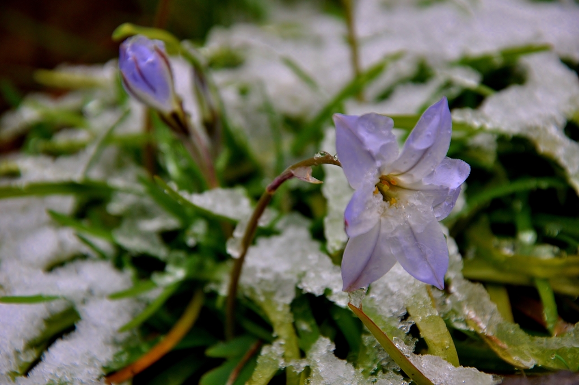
* **the green leaf at x=338, y=100 range from camera:** 15 centimetres
* **3D dist the green leaf at x=338, y=100 to the surface at x=483, y=30:** 7 centimetres
* **measured distance the purple flower bud at x=147, y=73 to the white flower at x=398, y=196:** 6 centimetres
* **the white flower distance from viewpoint:** 10 centimetres
* **the flower stem at x=253, y=229 to the flower petal at x=425, y=144 dist:** 4 centimetres
* **direct distance the surface at x=548, y=282–the surface at x=329, y=58:** 12 centimetres
